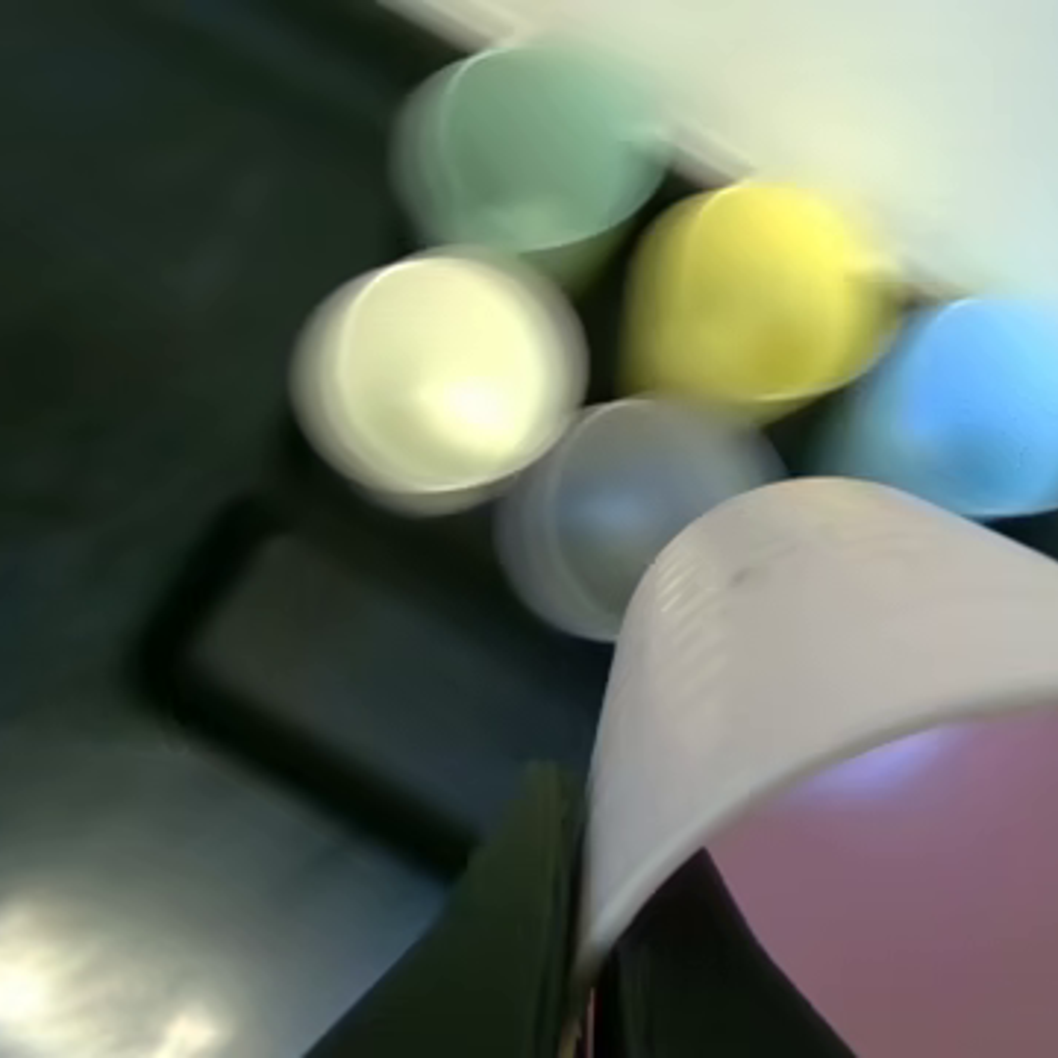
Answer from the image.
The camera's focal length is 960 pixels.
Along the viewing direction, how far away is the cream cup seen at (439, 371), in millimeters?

That's 299 mm.

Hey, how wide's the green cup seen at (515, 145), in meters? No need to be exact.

Just about 0.08 m.

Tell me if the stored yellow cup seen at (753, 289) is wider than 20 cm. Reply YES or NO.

NO

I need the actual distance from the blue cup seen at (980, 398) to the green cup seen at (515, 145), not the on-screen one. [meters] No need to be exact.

I'd say 0.18 m.

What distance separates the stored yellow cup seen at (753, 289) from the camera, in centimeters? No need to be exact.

31 cm from the camera.

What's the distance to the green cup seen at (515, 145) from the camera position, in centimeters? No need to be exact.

32 cm or so.

